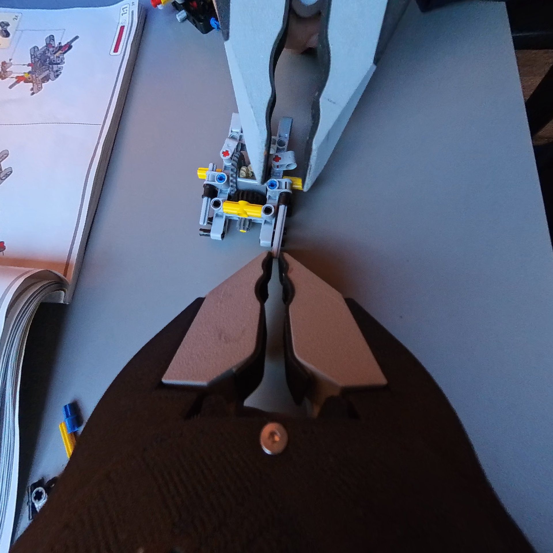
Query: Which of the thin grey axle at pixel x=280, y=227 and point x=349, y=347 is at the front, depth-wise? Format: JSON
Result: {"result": "point x=349, y=347"}
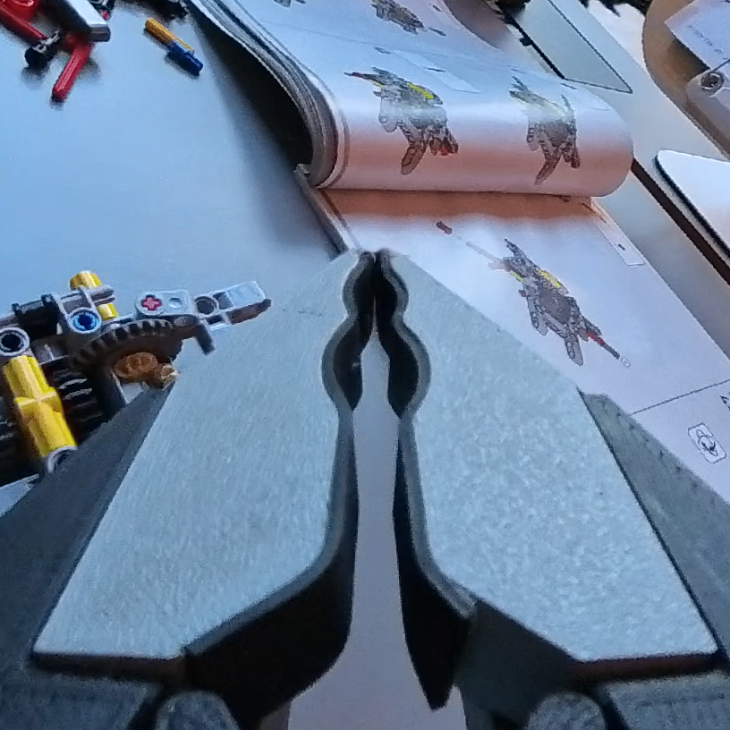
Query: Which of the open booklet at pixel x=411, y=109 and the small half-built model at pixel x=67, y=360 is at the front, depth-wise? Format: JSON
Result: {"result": "small half-built model"}
